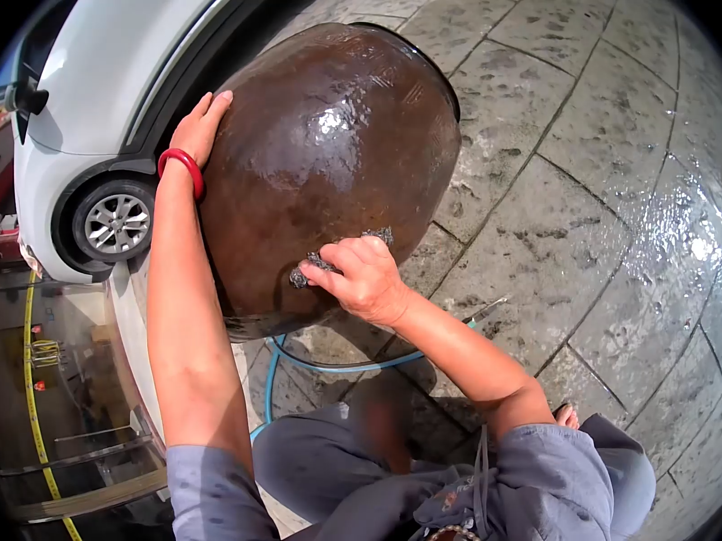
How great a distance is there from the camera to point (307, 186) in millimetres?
274

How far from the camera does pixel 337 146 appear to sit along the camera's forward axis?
268mm

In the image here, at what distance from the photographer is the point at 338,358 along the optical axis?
704 mm

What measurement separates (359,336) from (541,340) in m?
0.436

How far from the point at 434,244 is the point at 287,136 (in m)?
0.430

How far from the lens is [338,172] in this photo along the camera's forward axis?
27.5 centimetres

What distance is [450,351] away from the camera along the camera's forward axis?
31.6 cm

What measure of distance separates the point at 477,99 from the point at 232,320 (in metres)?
0.729

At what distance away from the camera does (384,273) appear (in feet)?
0.982

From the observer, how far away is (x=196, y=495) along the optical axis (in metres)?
0.124

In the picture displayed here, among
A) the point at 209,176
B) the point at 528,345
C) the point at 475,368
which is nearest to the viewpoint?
the point at 209,176

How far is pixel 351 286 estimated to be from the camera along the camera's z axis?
28.4cm

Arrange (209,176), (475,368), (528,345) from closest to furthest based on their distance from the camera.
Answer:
(209,176) → (475,368) → (528,345)

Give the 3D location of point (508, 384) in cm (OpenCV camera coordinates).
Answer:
(17.9, 13.6, 28.0)

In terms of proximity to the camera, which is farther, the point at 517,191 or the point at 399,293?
the point at 517,191

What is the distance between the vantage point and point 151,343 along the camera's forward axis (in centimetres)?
19.7

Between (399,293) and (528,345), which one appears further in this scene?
(528,345)

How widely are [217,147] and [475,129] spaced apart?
1.860 feet

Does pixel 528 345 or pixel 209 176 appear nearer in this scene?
pixel 209 176

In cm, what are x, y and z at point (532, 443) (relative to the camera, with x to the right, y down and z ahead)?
(17.1, 16.8, 19.3)

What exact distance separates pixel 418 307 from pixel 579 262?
1.310 ft

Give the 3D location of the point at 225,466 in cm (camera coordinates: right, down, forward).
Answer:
(-10.7, 15.0, 15.5)

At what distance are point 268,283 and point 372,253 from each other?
13.6 cm
